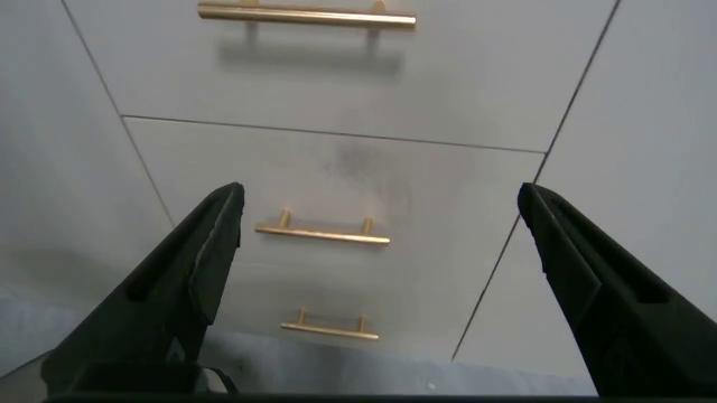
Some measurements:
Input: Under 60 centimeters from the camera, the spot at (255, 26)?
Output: yes
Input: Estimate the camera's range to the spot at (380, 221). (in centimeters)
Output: 42.1 centimeters
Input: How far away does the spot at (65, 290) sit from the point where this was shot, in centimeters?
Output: 66.0 centimeters
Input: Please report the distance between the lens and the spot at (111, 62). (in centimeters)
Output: 30.7 centimeters
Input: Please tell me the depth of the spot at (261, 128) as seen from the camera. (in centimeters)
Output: 34.4 centimeters
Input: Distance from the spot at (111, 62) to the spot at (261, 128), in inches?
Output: 5.2 inches
